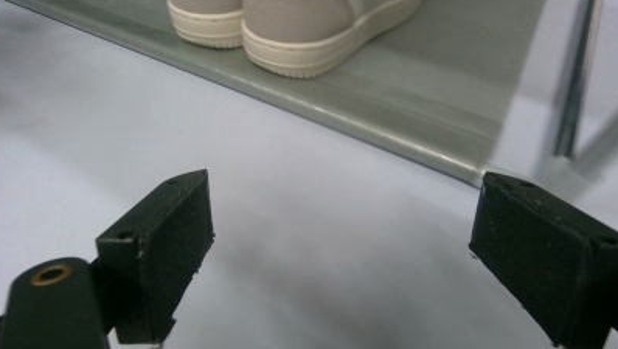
Operator: Which lies at the greater depth: the surface at (154, 255) or the surface at (58, 137)?
Robot: surface at (58, 137)
Operator: Could you estimate how far the rack leg at (575, 75) is from the camera? Give it in inches. Round it. Just the number.
Robot: 7
Operator: In terms of distance to the camera, which is greater: the surface at (472, 58) or the surface at (120, 149)?
Robot: surface at (472, 58)
Operator: Determine the distance from the rack leg at (575, 75) to the mat at (416, 104). Give it in inches. Round it. Just the number.
Robot: 3
Operator: Estimate the true distance between the surface at (472, 58) and the surface at (426, 95). Give it in inches. Round it. Just the number.
Robot: 2
